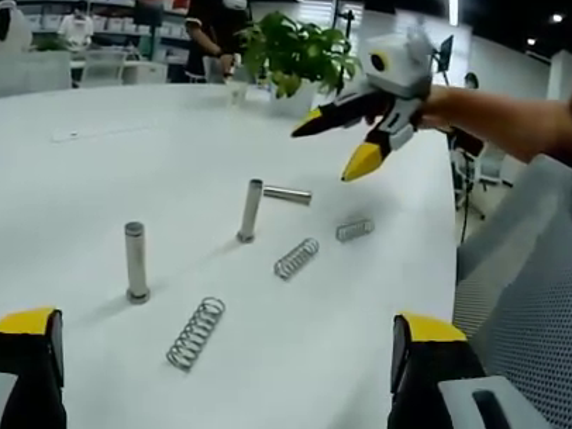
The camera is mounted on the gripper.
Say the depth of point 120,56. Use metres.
Looks like 2.326 metres.
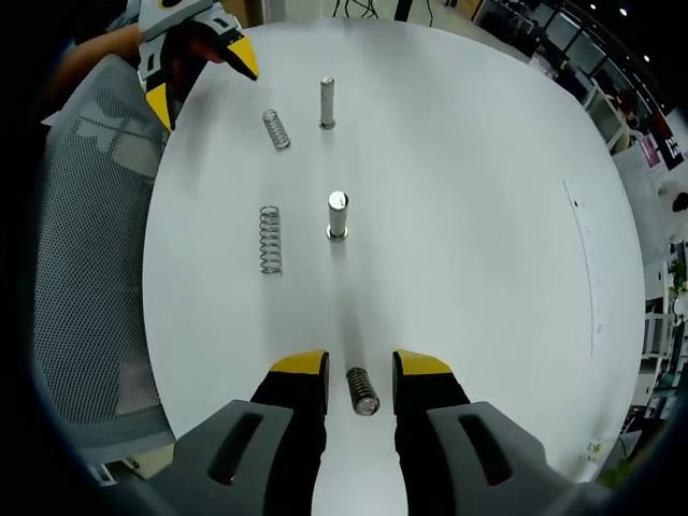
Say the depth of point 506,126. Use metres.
Looks like 0.242 metres.
